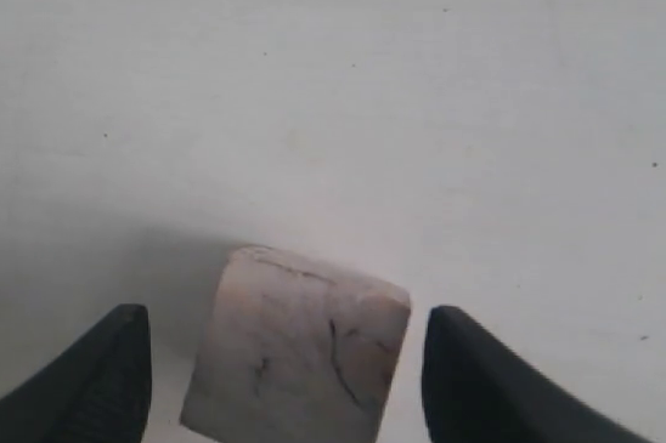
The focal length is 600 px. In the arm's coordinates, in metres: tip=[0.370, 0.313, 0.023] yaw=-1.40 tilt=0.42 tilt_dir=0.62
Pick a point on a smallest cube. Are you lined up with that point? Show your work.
Smallest cube: at (298, 363)
Where the gripper would land: (292, 351)
Offset right in the image ~ 0.002 m
Offset up in the image ~ -0.002 m
Image right, in the arm's axes = (cos(yaw), sin(yaw)) = (cos(-1.40), sin(-1.40)) = (0.170, -0.985)
Image up, in the arm's axes = (-sin(yaw), cos(yaw)) = (0.985, 0.170)
Move = offset right * image right + offset up * image up = 0.002 * (0.170, -0.985) + (-0.002) * (0.985, 0.170) = (-0.002, -0.002) m
New position = tip + move = (0.370, 0.313) + (-0.002, -0.002) = (0.368, 0.311) m
Distance to move = sqrt((-0.002)**2 + (-0.002)**2) = 0.003 m
Lined up (within 0.02 m)? 0.003 < 0.02, so yes
